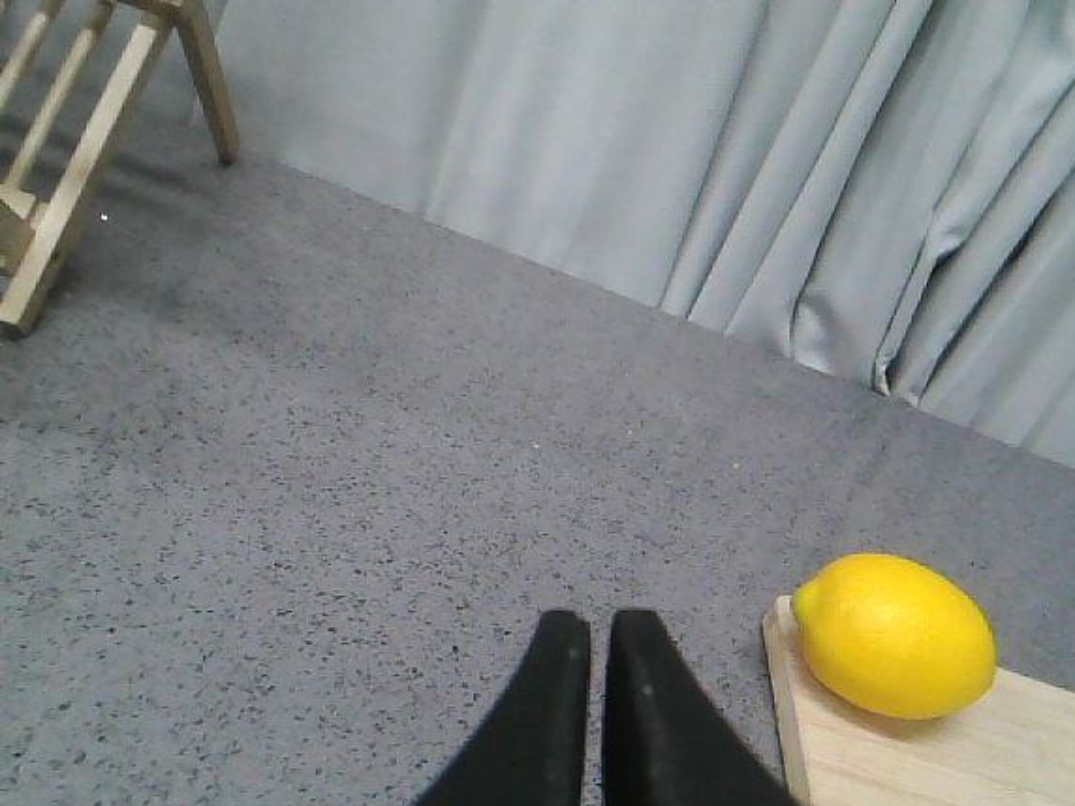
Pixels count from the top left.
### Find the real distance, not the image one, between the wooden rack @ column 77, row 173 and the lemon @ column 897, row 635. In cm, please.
41.9

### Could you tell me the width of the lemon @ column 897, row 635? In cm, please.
7.9

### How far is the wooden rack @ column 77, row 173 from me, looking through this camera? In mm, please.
437

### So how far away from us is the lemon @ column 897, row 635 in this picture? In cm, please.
37.0

